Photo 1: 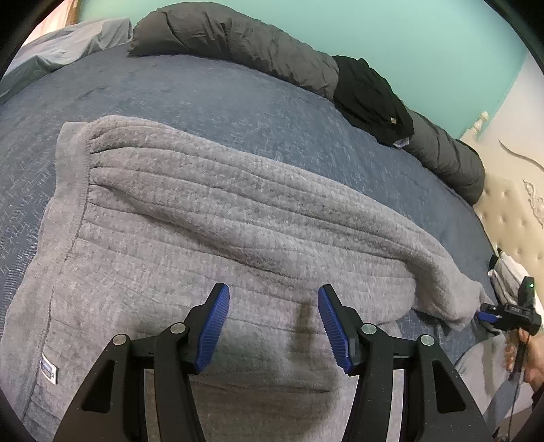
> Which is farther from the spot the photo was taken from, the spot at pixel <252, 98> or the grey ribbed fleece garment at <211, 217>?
The spot at pixel <252, 98>.
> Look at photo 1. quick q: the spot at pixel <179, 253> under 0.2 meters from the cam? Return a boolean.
True
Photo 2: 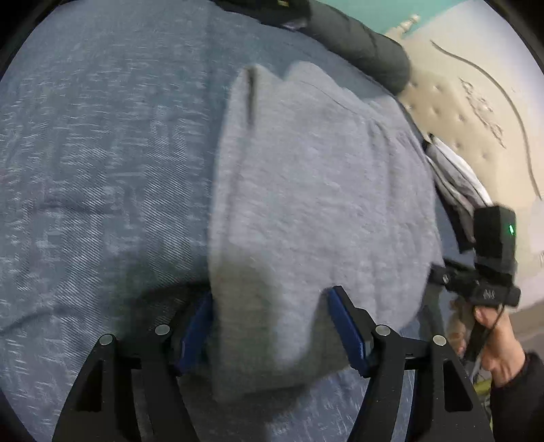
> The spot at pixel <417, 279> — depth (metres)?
~0.148 meters.
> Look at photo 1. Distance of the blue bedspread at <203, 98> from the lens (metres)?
~0.312 meters.
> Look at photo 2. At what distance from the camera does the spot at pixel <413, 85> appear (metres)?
~0.692 meters.
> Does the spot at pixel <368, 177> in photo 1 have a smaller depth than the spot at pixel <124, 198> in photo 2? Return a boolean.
False
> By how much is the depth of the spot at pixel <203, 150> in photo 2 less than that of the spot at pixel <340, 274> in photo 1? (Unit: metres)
0.022 meters.
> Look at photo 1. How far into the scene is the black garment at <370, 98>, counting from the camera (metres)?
~0.593 meters.
